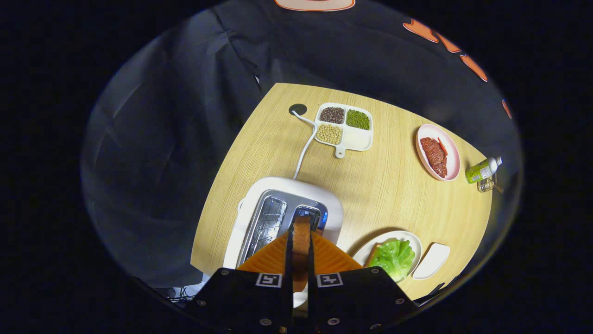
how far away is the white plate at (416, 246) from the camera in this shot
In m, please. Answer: 0.236 m
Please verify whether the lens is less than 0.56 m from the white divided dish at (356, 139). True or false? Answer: true
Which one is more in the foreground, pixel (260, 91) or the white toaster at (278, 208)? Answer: the white toaster at (278, 208)
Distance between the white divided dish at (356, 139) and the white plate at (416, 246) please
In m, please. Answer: 0.343 m
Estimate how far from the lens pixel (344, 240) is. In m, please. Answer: 0.293 m
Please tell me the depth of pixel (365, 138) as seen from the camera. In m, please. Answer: 0.356 m
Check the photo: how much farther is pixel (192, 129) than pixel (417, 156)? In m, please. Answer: 0.211 m
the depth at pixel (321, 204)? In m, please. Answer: 0.169 m
